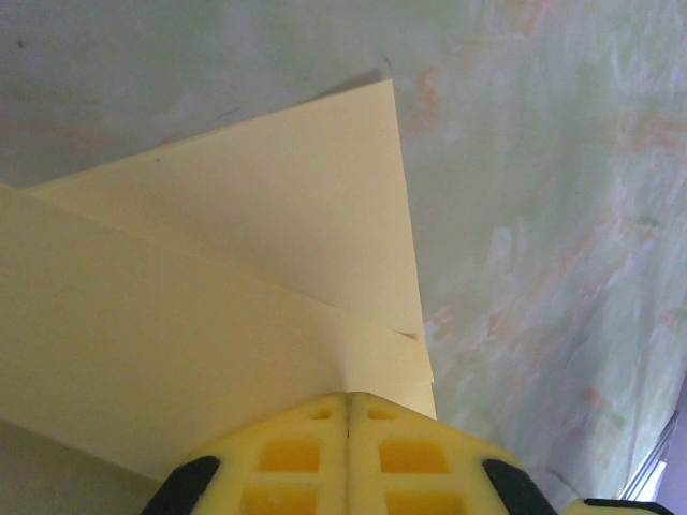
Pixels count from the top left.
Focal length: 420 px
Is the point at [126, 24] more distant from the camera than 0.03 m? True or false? true
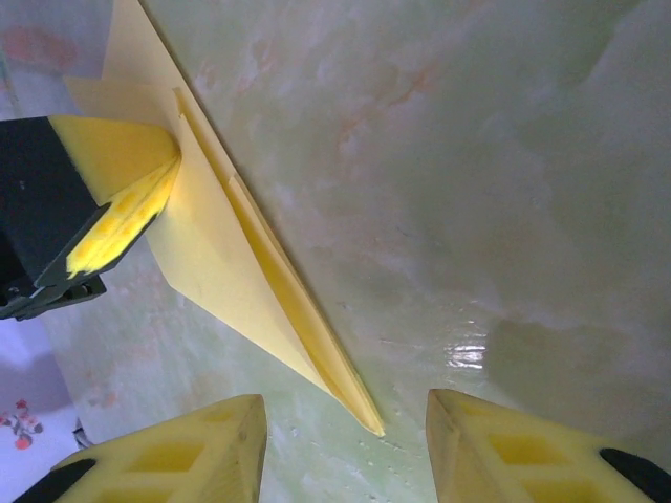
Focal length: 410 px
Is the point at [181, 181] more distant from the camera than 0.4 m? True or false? false
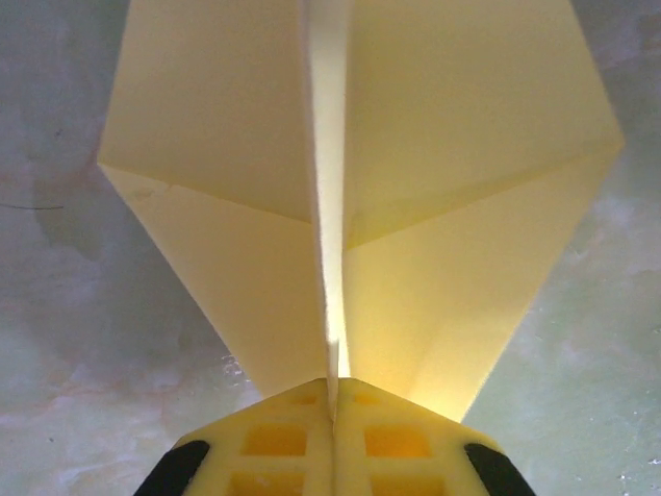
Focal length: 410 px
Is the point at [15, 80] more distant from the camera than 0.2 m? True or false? false
